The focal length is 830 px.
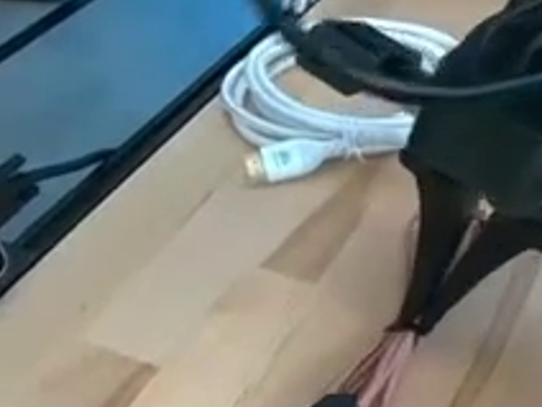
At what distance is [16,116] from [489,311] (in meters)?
2.093

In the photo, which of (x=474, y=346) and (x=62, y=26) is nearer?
(x=474, y=346)

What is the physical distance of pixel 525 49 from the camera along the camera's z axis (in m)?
0.277

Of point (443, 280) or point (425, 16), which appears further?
point (425, 16)

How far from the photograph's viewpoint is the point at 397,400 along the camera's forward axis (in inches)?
13.10

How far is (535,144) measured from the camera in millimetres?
267

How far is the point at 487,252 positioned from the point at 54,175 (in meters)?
0.233

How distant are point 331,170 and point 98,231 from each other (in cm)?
12.6

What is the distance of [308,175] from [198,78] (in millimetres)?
129

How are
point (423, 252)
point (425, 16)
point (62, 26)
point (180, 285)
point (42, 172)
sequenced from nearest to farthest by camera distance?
point (423, 252) < point (180, 285) < point (42, 172) < point (425, 16) < point (62, 26)

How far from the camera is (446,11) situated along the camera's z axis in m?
0.599

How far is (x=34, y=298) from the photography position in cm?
41.0

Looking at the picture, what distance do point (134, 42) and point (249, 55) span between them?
2.097m

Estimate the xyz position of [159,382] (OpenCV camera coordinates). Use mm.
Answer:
(-45, 76, 358)

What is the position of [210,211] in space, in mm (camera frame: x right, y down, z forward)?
(-29, 5, 445)

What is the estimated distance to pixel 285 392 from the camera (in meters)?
0.344

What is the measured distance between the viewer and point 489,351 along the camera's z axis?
34.6 cm

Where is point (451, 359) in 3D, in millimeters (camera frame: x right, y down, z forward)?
(78, 67, 346)

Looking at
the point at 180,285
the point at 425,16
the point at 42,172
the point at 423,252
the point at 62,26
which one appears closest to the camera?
the point at 423,252

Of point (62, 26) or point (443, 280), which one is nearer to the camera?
point (443, 280)

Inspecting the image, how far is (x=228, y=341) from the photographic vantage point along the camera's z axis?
1.218 ft

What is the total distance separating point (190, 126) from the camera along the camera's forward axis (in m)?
0.511

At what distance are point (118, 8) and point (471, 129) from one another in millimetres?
2588
